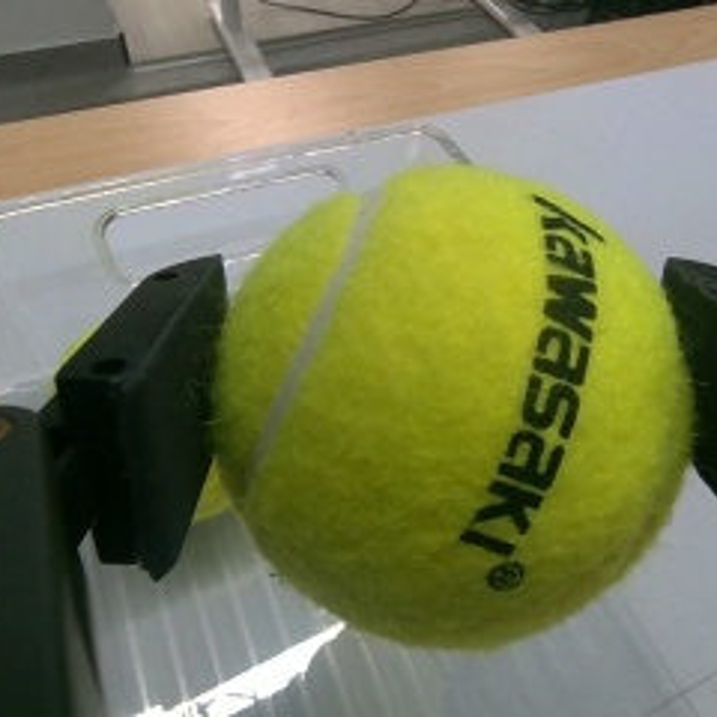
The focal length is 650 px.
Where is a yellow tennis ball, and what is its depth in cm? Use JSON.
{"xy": [446, 401], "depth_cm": 7.5}
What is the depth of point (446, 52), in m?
0.458
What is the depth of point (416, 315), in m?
0.076
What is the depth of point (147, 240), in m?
0.283
